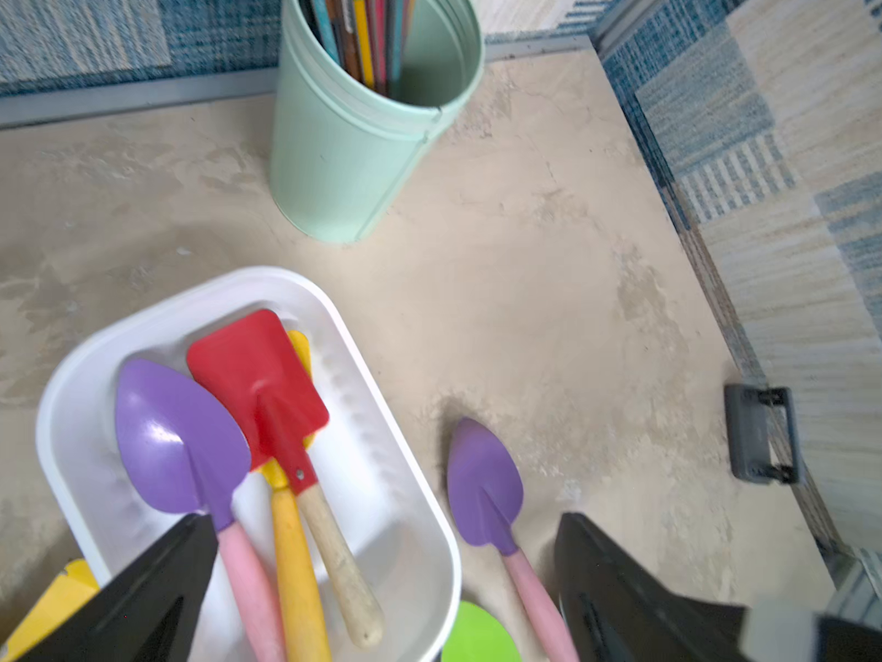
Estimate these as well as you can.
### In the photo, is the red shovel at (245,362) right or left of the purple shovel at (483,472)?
Left.

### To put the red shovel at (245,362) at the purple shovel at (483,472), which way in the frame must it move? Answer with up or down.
Down.

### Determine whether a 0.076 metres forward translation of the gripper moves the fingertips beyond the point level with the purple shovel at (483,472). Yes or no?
No.

